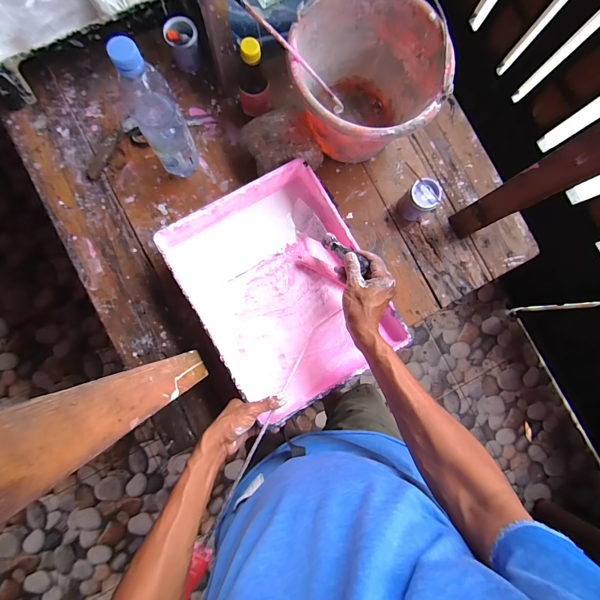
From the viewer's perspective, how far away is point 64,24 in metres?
0.567

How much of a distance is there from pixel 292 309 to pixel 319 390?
0.141 m

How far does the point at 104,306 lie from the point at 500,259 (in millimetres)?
750

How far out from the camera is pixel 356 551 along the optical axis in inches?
9.90

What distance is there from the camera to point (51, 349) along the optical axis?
50.53 inches

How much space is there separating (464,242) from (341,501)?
52.3 cm

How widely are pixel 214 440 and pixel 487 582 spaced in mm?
323

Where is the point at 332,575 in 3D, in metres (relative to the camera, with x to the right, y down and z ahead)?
(0.025, 0.214, 0.249)

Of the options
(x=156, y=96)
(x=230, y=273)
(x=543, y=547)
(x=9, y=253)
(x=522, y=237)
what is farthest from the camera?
(x=9, y=253)

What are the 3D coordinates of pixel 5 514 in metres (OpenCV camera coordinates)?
(-0.119, 0.087, 0.130)

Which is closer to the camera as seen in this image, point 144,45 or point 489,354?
point 144,45

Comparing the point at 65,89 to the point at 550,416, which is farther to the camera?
the point at 550,416

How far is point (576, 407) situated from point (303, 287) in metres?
1.424

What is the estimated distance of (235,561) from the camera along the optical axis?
0.295 metres

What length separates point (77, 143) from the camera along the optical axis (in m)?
0.597

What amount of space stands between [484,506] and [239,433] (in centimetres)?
29.7

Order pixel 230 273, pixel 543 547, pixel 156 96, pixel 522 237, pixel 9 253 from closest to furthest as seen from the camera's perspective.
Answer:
pixel 543 547 → pixel 156 96 → pixel 230 273 → pixel 522 237 → pixel 9 253

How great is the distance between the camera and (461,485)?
0.336 metres

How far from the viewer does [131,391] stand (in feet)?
0.884

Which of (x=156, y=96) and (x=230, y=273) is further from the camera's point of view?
(x=230, y=273)

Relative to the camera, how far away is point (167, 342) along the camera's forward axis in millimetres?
574

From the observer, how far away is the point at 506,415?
137.1 centimetres

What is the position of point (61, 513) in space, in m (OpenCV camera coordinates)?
(-0.905, 0.808, 1.217)
